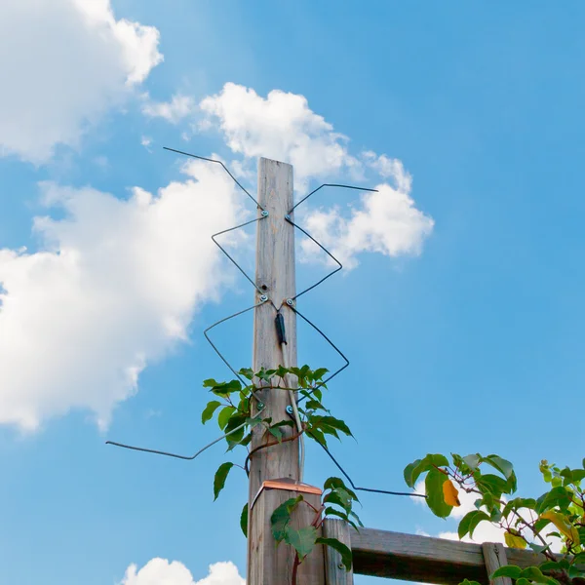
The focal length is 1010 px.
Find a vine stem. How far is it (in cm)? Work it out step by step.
Position in the image: (521, 519)
Edges: (438, 468), (556, 557)
Span in the image = √((556 - 438)² + (557 - 468)²) = 148 px
Real span ≈ 29.8 cm
Distance from the camera = focal length · real span / span in the image = 1010 · 29.8 / 148 = 203.4 cm
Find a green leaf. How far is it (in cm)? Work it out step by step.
Position in the image: (436, 493)
Edges: (432, 468), (441, 517)
Span in the image = √((441 - 432)² + (517 - 468)²) = 50 px
Real span ≈ 10.1 cm
Distance from the camera = focal length · real span / span in the image = 1010 · 10.1 / 50 = 204.0 cm
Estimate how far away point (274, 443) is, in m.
2.243
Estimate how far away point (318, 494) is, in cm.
204.7
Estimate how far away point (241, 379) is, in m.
2.359
